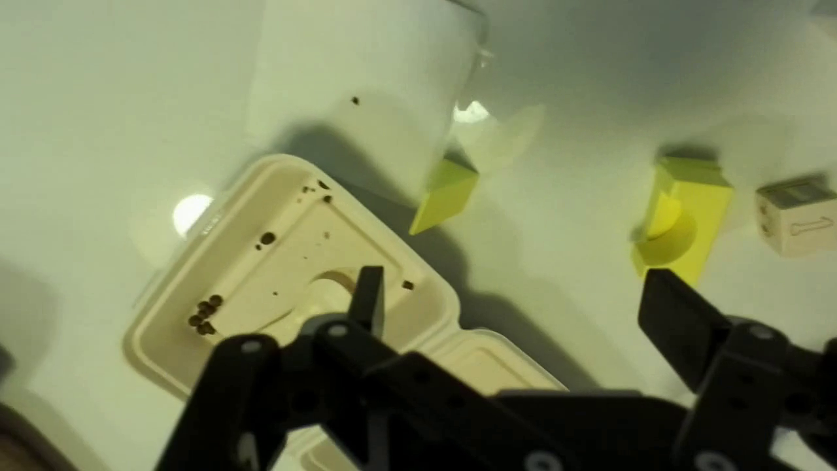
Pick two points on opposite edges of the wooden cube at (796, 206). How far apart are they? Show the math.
Real size ≈ 4.6 cm
Endpoints: (790, 179), (808, 255)
Apparent size = √((808 − 790)² + (255 − 179)²) = 78 px
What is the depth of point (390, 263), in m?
0.343
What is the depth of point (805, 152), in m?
0.269
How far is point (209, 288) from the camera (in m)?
0.378
